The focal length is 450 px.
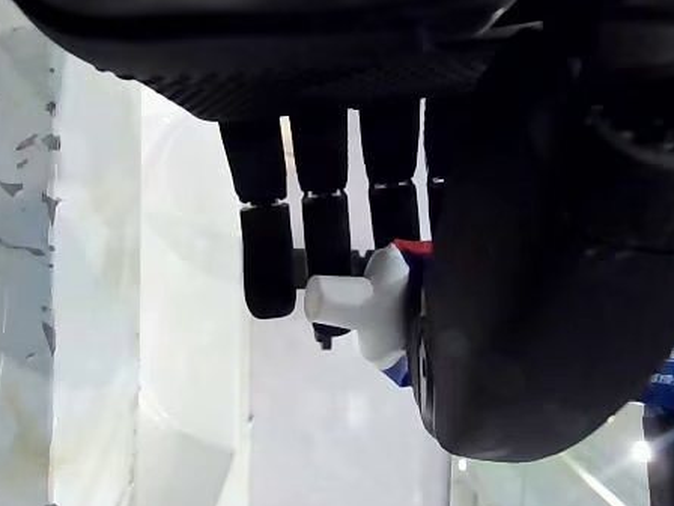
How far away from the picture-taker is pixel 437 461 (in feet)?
2.189

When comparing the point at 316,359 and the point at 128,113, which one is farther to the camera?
the point at 316,359

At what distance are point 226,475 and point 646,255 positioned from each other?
1.820ft

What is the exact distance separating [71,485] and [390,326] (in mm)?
142

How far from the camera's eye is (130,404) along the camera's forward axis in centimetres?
22.5

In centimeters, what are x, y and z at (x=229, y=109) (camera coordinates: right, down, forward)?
(-2.3, -3.1, 9.7)

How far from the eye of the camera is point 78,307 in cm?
18.0

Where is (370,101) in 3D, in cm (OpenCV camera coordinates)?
(0.8, -3.6, 10.7)

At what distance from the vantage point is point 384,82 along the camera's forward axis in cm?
8.7

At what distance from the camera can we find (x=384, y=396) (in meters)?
0.659

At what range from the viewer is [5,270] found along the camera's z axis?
0.159 metres

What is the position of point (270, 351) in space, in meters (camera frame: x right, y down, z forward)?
(-0.094, 0.141, 0.649)

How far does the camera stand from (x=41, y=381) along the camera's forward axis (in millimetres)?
162

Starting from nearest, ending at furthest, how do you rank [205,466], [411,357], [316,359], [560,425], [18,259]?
[560,425], [411,357], [18,259], [205,466], [316,359]

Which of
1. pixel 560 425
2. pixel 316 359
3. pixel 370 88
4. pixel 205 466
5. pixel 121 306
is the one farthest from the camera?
pixel 316 359

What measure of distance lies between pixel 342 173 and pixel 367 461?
619 mm

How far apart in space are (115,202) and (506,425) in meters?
0.193

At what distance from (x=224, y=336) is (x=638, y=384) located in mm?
521

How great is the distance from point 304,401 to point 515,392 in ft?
2.051

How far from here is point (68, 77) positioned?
6.50 inches

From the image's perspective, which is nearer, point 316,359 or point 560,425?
point 560,425

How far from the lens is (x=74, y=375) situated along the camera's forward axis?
0.580 ft

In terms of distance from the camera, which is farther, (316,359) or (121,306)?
(316,359)
